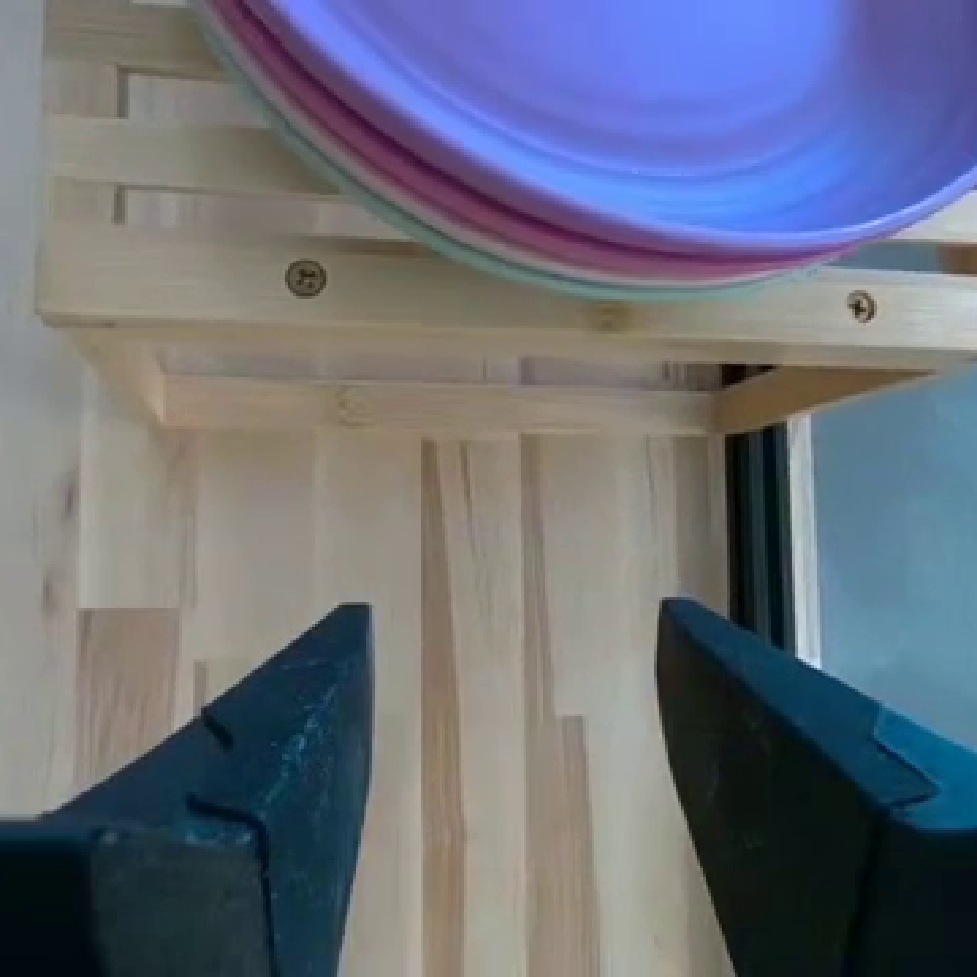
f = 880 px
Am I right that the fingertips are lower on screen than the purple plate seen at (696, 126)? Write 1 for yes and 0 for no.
1

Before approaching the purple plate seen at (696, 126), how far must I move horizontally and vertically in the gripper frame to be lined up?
3.9 cm right, then 6.2 cm up

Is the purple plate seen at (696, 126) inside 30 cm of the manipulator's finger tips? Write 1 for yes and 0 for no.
1

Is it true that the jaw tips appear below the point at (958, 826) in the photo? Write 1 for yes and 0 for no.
0

